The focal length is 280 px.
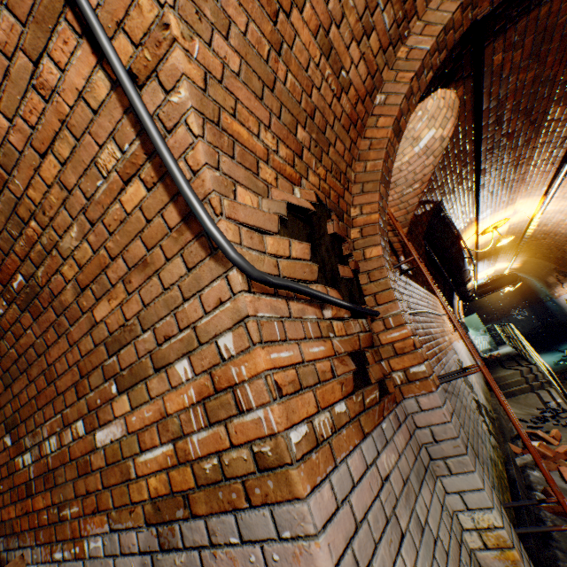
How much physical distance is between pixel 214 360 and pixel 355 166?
1943 millimetres

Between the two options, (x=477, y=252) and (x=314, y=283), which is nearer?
(x=314, y=283)

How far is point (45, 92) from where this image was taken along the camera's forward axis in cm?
116

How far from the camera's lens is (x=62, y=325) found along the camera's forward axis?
1597 mm

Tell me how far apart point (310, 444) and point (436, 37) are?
9.11 ft

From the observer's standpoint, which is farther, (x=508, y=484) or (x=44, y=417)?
(x=508, y=484)

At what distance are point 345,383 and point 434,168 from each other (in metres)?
3.82

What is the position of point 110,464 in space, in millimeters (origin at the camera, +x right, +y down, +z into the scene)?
(-839, 878, 1374)

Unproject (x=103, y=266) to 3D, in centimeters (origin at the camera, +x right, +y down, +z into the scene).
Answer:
(-86, -8, 136)

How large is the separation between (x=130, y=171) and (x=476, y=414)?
5.14m

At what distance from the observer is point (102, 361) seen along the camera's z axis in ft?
4.72

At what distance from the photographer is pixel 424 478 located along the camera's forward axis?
157 cm

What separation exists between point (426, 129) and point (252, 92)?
12.0ft

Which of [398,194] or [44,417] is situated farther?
[398,194]

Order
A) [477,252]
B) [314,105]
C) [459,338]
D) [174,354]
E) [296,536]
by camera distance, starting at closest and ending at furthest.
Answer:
1. [296,536]
2. [174,354]
3. [314,105]
4. [459,338]
5. [477,252]

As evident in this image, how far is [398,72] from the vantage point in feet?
7.18

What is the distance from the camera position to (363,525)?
97 cm

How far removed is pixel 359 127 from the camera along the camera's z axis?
2.21 m

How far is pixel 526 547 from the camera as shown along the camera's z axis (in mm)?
2463

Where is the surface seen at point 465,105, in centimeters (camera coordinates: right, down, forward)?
(213, -208, 332)

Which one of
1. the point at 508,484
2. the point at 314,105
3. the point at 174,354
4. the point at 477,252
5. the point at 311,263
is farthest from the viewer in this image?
the point at 477,252

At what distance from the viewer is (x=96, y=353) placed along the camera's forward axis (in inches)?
57.7

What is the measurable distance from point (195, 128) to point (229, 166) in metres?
0.17
